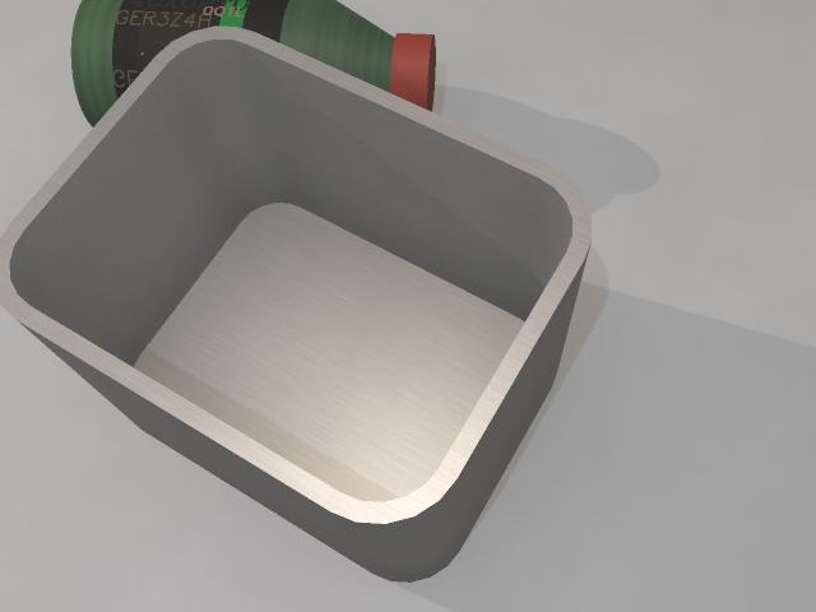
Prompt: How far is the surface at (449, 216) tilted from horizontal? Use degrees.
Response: Around 90°

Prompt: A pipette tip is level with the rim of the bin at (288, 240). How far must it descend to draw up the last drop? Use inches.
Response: Around 3.5 inches

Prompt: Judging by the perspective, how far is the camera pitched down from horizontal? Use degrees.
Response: Around 65°

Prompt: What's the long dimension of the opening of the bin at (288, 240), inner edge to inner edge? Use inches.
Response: Around 4.8 inches

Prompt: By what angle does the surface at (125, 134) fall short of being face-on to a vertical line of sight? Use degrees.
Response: Around 90°

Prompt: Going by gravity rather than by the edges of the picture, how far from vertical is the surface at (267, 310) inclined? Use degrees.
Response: Around 90°

